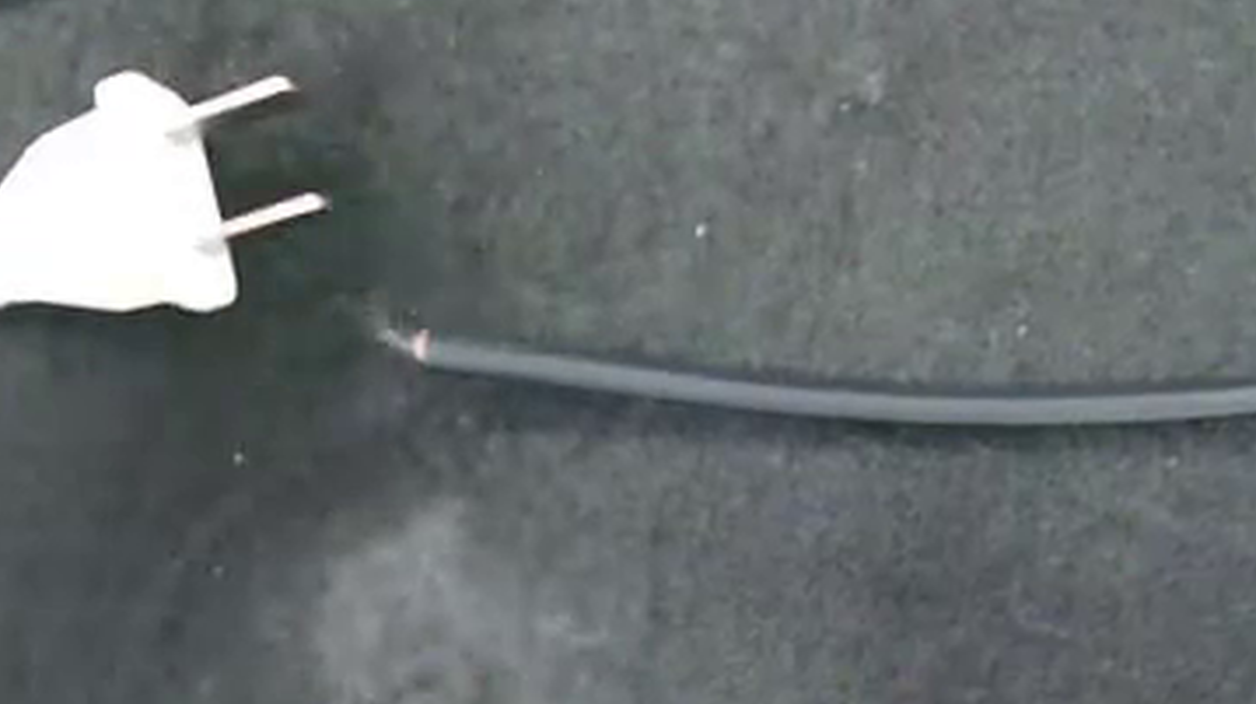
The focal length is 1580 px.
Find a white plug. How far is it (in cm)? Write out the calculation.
Pixel: (103, 218)
Endpoints: (88, 112), (100, 308)
Apparent size = sqrt((100 - 88)^2 + (308 - 112)^2) = 196 px
Physical size: about 2.0 cm
Depth = focal length * physical size / apparent size = 1580 * 2.0 / 196 = 16.1 cm
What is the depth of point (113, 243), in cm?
16.5
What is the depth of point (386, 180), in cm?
17.3
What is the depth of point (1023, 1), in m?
0.17
